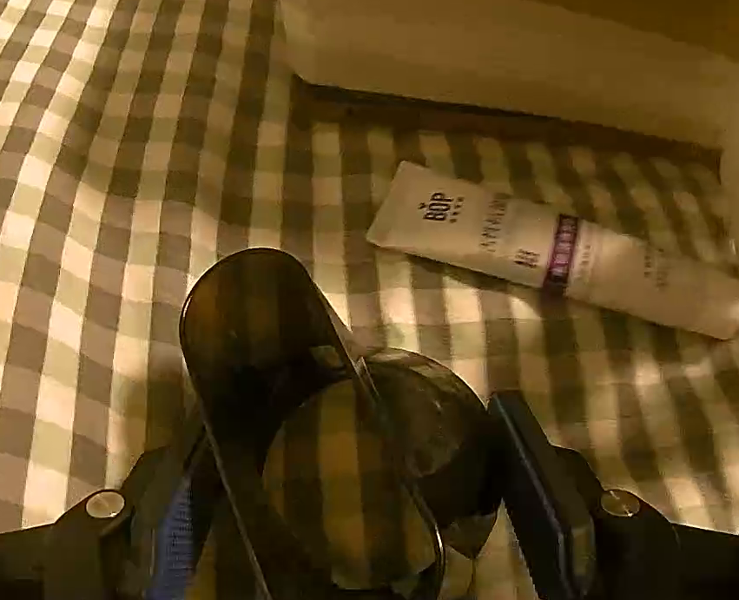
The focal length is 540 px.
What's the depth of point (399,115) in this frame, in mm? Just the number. 175
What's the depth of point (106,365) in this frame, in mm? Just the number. 116
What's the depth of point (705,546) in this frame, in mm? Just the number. 68
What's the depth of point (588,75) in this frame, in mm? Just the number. 139
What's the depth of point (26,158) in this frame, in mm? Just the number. 131
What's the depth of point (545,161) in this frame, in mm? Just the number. 173
